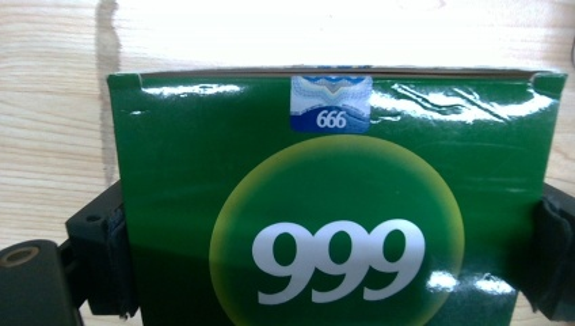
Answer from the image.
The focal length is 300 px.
how far the spot at pixel (171,281) from the green box seen at (332,204)
Answer in millimetres. No need to be exact. Return JSON.
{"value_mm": 43}

From the camera's point of view, is the spot at pixel (452,16) or the green box seen at (332,204) farther away? Return JSON.
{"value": "spot at pixel (452,16)"}

Depth of the spot at pixel (27,33) minus depth of the spot at pixel (171,281) in millimetres? No need to be exact. Return JSON.
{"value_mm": 46}

From this vantage point, how far off is the spot at pixel (464,254) in millimetres? No need to be exact. Return JSON.
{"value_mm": 70}

Is the separation between the spot at pixel (216,57) and the camera under 200 millimetres? Return JSON.
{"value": true}

What's the range from the camera to the spot at pixel (58,150) in millimetres? No need to be exact. Return JSON.
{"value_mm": 129}

